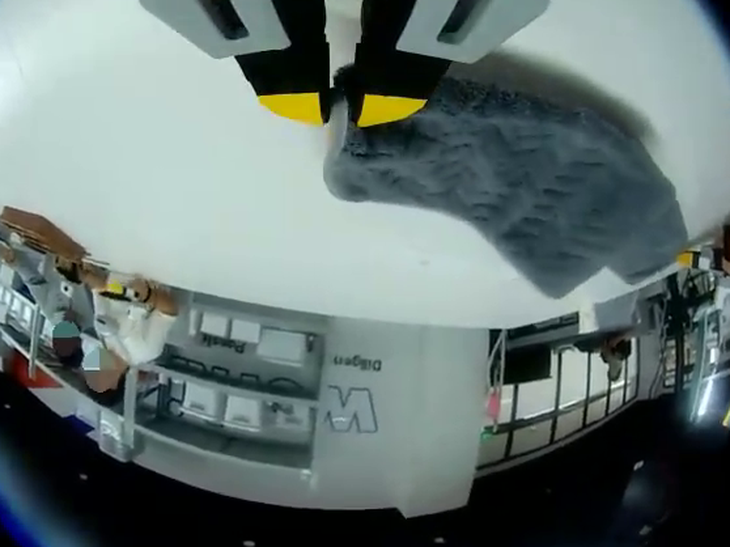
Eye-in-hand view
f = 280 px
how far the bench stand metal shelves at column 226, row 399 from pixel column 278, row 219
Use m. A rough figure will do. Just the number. 1.9
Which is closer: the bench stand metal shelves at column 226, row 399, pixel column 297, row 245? pixel column 297, row 245
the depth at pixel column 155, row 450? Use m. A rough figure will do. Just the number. 1.8
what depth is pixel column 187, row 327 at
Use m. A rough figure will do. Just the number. 1.2
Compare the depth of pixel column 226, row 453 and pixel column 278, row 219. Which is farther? pixel column 226, row 453
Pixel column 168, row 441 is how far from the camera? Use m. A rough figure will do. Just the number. 1.4
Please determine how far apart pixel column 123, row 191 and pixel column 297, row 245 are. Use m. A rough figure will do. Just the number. 0.3
